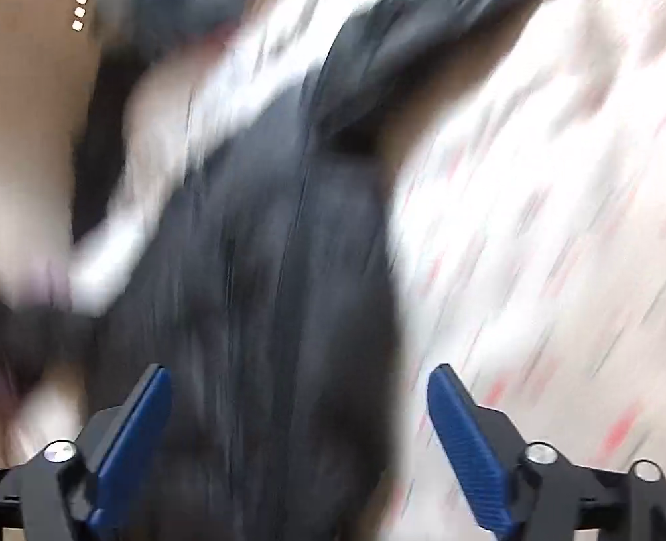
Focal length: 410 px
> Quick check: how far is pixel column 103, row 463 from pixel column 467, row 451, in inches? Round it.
3 inches
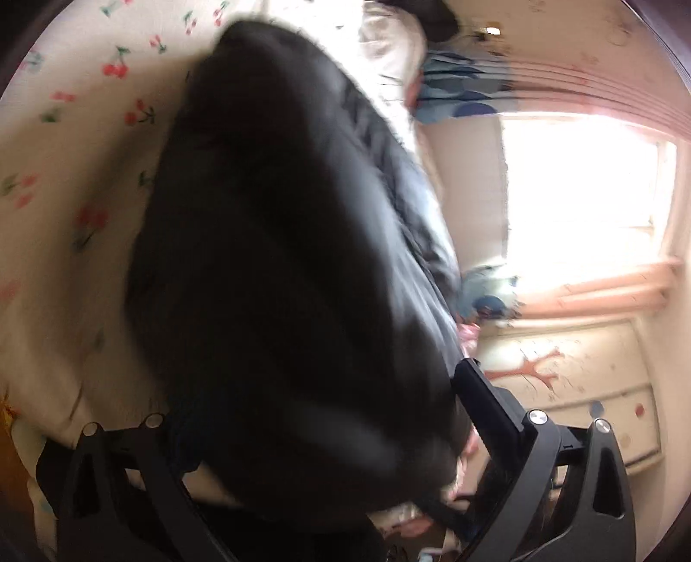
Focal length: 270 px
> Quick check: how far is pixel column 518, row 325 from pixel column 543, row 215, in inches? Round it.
33 inches
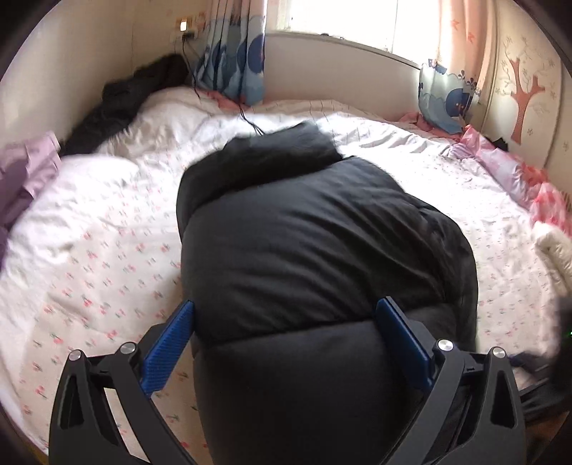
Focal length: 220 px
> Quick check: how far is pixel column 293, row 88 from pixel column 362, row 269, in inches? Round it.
41 inches
